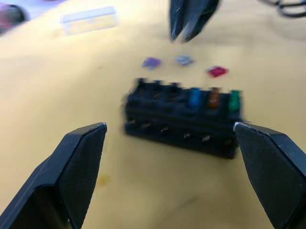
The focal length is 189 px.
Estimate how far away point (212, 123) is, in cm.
13.4
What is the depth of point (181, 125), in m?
0.145
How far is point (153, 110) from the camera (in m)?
0.151
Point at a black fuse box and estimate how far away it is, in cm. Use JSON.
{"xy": [183, 120], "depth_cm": 14.2}
